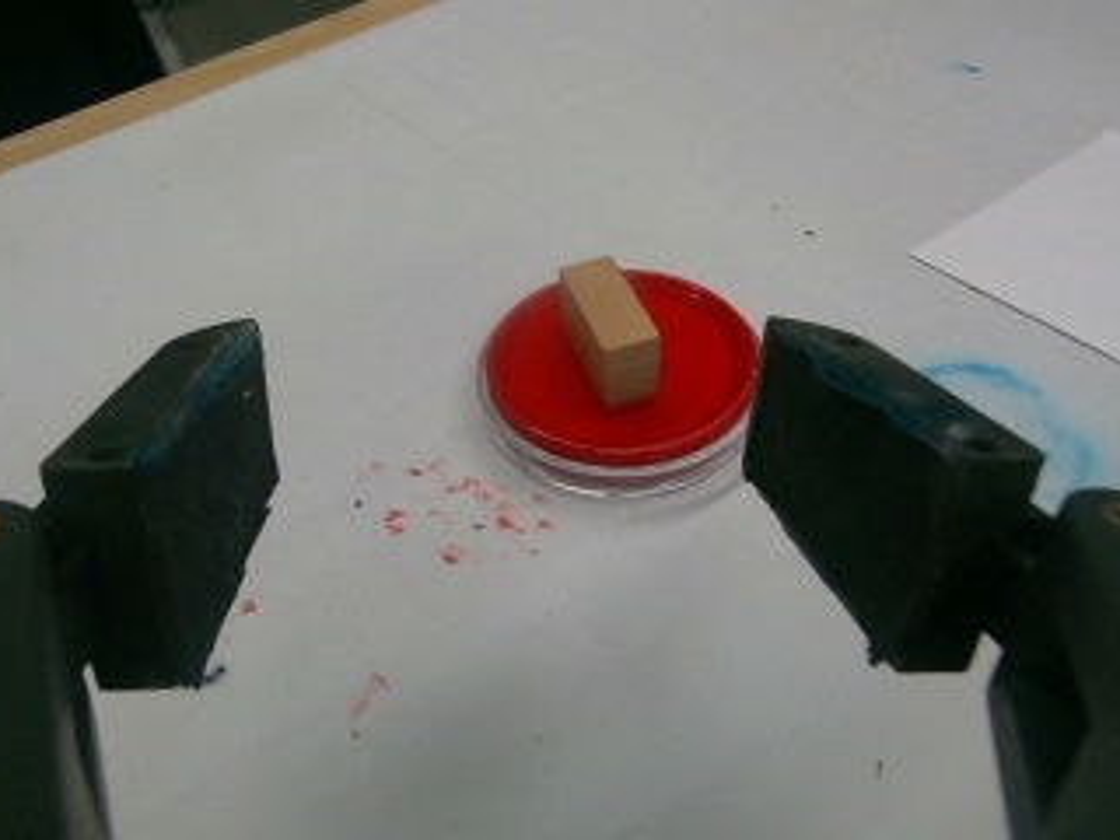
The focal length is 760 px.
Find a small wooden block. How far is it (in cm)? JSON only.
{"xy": [610, 323], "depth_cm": 18.9}
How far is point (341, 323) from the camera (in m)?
0.264
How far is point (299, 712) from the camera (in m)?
0.172
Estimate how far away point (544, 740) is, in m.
0.161
